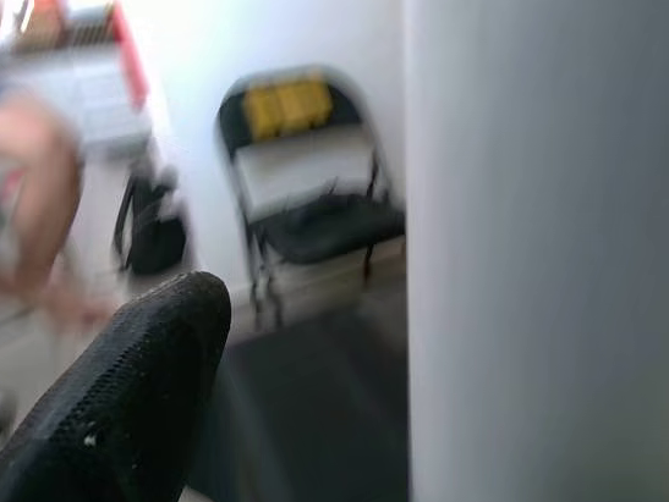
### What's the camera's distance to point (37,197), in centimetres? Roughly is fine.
approximately 98 cm

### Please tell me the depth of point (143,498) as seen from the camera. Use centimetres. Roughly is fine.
approximately 7 cm

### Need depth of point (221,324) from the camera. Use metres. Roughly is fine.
approximately 0.09 m

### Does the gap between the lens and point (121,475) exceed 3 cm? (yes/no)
yes

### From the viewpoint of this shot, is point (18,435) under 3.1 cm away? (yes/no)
no

